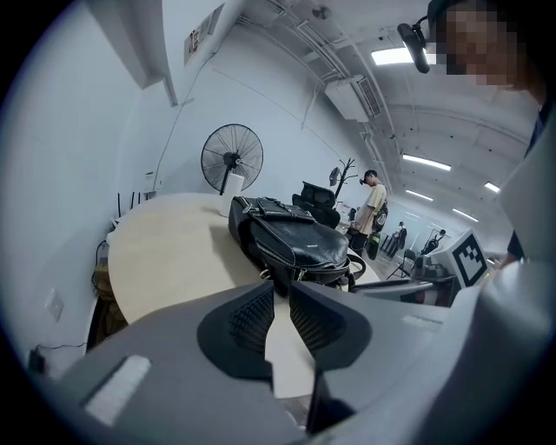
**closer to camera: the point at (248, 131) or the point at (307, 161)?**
In the depth comparison of the point at (248, 131) and the point at (307, 161), the closer one is the point at (248, 131).

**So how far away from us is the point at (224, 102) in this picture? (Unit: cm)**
The depth of the point at (224, 102) is 117cm.

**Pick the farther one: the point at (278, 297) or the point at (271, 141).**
In terms of distance to the camera, between the point at (278, 297) and the point at (271, 141) the larger belongs to the point at (271, 141).

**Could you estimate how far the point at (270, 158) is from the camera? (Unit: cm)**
The range from the camera to the point at (270, 158) is 181cm.

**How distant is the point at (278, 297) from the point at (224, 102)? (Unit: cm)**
The point at (224, 102) and the point at (278, 297) sit about 190cm from each other.

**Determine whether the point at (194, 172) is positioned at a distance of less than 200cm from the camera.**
yes

